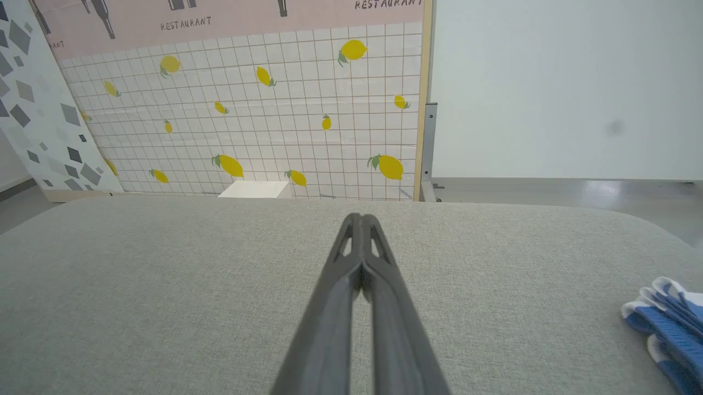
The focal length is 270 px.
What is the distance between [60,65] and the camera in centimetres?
89.2

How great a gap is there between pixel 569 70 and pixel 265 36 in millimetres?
922

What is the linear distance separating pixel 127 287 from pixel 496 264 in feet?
1.295

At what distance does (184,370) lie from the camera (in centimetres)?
20.8

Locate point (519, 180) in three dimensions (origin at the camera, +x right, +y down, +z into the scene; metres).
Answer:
(0.638, -0.059, 1.033)

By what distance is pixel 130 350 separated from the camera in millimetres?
223

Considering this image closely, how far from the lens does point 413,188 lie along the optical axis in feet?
3.024

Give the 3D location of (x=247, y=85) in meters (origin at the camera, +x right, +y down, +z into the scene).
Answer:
(-0.323, -0.342, 0.836)

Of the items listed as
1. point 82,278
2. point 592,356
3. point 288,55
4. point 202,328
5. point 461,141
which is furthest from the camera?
point 461,141

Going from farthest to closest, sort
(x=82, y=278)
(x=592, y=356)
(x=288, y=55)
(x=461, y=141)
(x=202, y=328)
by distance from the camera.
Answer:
(x=461, y=141)
(x=288, y=55)
(x=82, y=278)
(x=202, y=328)
(x=592, y=356)

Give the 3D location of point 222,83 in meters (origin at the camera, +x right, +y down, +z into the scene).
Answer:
(-0.407, -0.353, 0.845)

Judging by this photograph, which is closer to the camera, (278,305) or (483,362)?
(483,362)

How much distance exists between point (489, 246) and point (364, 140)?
2.009ft

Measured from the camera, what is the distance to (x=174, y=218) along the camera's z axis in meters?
0.411

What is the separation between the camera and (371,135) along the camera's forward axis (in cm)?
85.4

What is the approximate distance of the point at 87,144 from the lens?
1.047 m

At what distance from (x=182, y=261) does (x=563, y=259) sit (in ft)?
1.406

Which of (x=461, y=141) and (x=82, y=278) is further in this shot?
(x=461, y=141)

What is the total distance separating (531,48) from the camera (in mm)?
812

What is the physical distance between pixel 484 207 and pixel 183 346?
0.397 m

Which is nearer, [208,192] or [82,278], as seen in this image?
[82,278]

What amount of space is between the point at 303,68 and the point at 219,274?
67.2cm

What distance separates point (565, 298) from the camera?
245 mm
